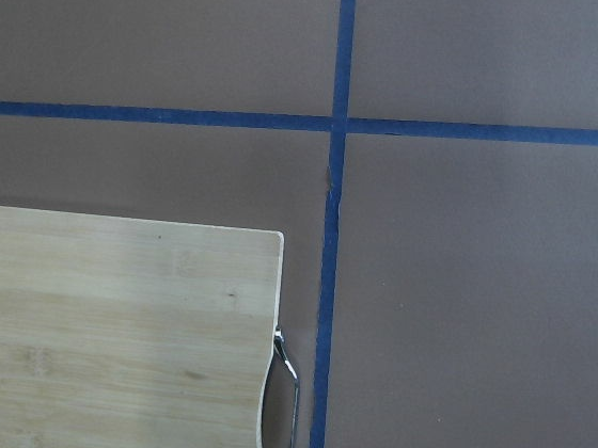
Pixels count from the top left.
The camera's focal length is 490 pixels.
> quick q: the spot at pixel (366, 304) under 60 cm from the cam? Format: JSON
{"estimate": true}
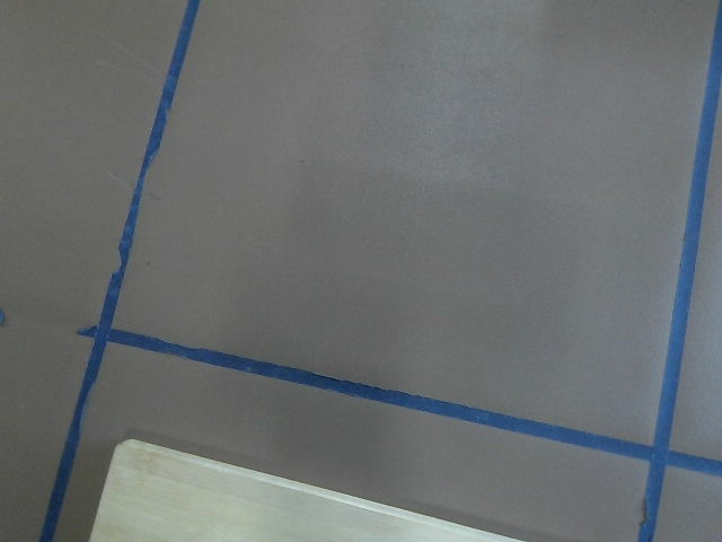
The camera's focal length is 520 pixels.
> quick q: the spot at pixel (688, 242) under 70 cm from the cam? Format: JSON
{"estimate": true}
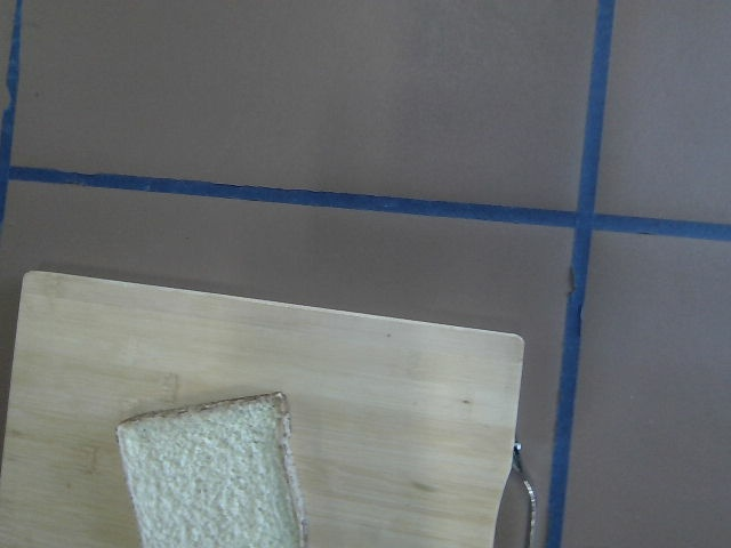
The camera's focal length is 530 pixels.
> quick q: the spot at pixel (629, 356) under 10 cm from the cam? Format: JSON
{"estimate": false}
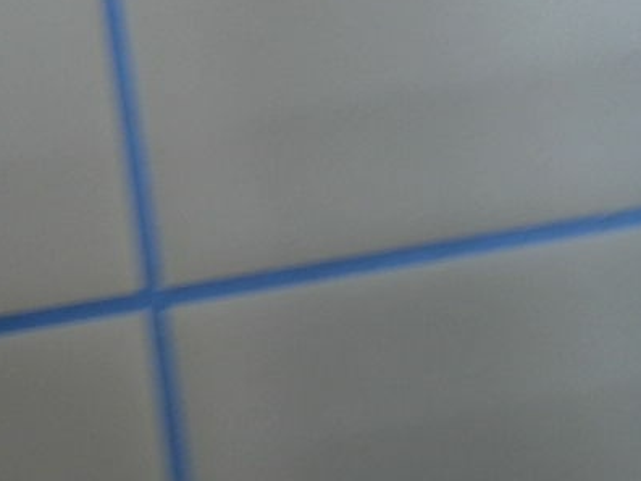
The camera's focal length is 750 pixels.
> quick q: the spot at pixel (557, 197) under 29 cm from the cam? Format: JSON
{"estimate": false}
